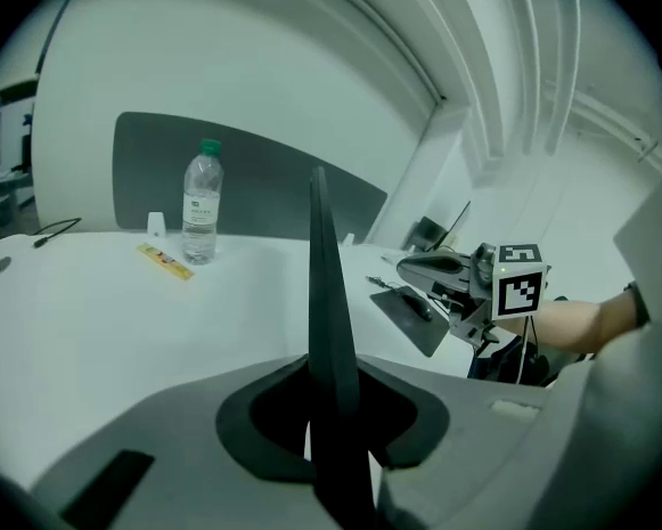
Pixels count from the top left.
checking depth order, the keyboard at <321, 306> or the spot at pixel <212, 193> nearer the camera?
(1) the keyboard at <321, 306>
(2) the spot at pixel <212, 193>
(1)
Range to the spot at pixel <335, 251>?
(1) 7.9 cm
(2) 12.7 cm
(2)
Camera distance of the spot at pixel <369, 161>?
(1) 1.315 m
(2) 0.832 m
(2)
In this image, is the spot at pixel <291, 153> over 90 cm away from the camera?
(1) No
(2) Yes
(1)
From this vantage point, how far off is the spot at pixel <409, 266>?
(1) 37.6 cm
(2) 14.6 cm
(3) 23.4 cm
(3)
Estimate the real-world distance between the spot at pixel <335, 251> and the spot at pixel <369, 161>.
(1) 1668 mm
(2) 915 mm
(2)
